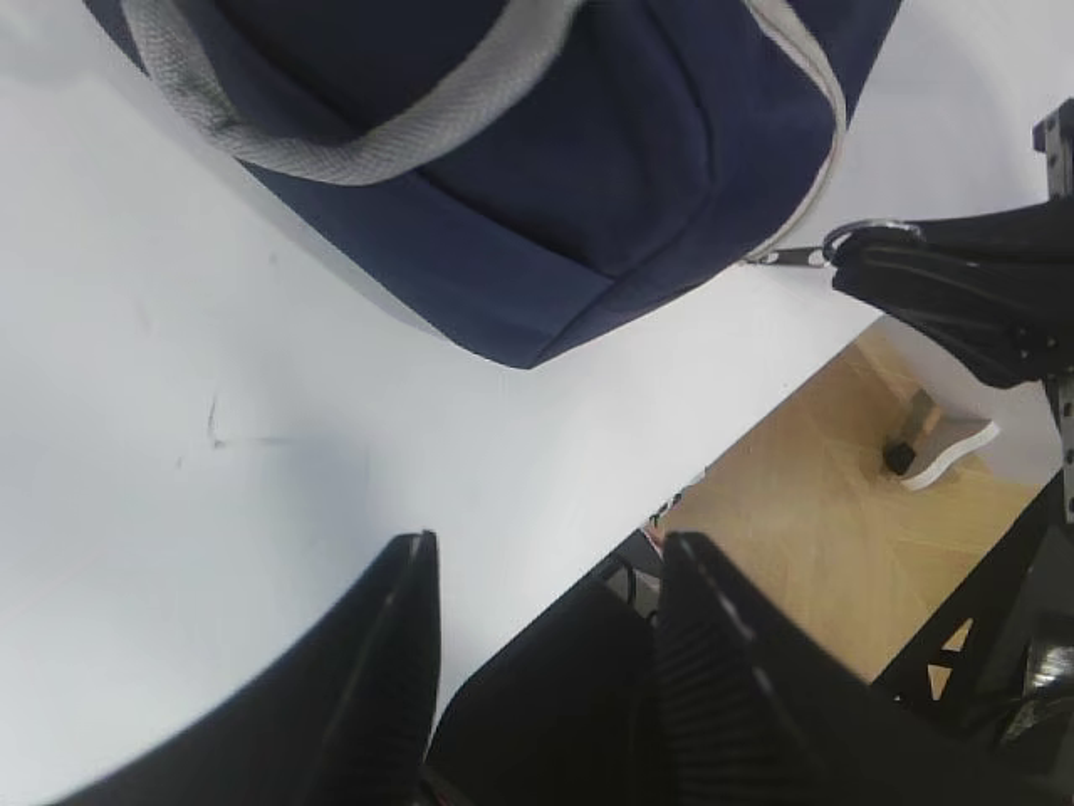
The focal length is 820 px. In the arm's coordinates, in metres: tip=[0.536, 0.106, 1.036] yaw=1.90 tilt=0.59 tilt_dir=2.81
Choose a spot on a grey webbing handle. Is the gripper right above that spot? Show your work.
Grey webbing handle: pixel (161, 37)
Spot straight below the gripper: (319, 494)
Gap right in the image ≈ -0.058 m
Gap up in the image ≈ 0.108 m
Image right, in the arm's axes = (cos(yaw), sin(yaw)) = (cos(1.90), sin(1.90)) = (-0.323, 0.946)
Image up, in the arm's axes = (-sin(yaw), cos(yaw)) = (-0.946, -0.323)
Move = gap right * image right + gap up * image up = -0.058 * (-0.323, 0.946) + 0.108 * (-0.946, -0.323) = (-0.083, -0.090) m
Goal = tip + move = (0.536, 0.106) + (-0.083, -0.090) = (0.453, 0.016) m
Length of the move = sqrt((-0.083)^2 + (-0.090)^2) = 0.122 m
Lined up (within 0.02 m)? 0.122 >= 0.02, so no
